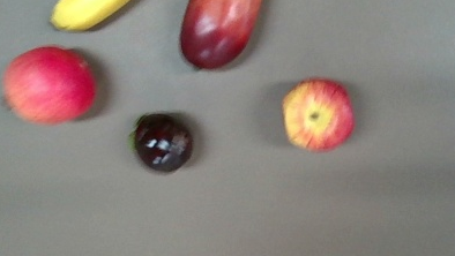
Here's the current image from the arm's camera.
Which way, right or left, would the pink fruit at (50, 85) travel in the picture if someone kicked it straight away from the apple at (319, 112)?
left

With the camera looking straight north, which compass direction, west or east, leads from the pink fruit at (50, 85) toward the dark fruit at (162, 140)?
east

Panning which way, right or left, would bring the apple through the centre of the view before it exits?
right

